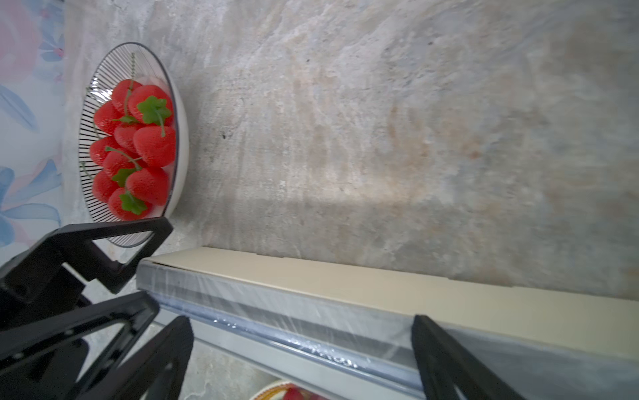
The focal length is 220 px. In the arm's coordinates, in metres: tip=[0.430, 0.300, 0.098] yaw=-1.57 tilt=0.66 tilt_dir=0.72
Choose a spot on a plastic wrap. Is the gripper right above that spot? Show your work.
Plastic wrap: pixel (353, 338)
Going straight down, the gripper lands at: (328, 305)
Offset right in the picture ≈ 0.013 m
Offset up in the picture ≈ -0.011 m
Picture right, in the arm's axes = (cos(yaw), sin(yaw)) = (cos(-1.57), sin(-1.57)) = (0.001, -1.000)
Picture up, in the arm's axes = (-sin(yaw), cos(yaw)) = (1.000, 0.001)
Move = offset right * picture right + offset up * picture up = 0.013 * (0.001, -1.000) + (-0.011) * (1.000, 0.001) = (-0.011, -0.013) m
Target = tip + move = (0.430, 0.300) + (-0.011, -0.013) = (0.419, 0.287) m
Length of the move = sqrt((-0.011)^2 + (-0.013)^2) = 0.017 m
Lined up (within 0.02 m)? 0.017 < 0.02, so yes
